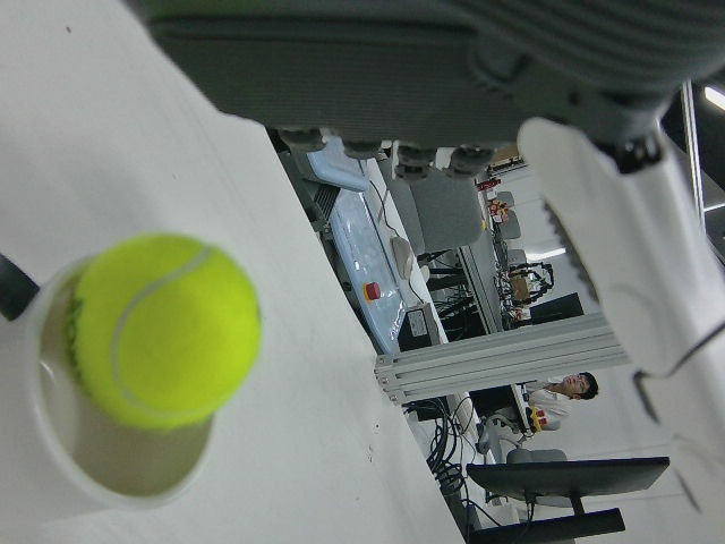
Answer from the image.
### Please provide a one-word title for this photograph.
Robotics

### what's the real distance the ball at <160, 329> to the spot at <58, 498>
8.4 centimeters

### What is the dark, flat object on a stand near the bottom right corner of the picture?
A computer monitor

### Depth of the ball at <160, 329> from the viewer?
15.9 centimeters

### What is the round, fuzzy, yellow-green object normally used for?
It is normally used for playing tennis.

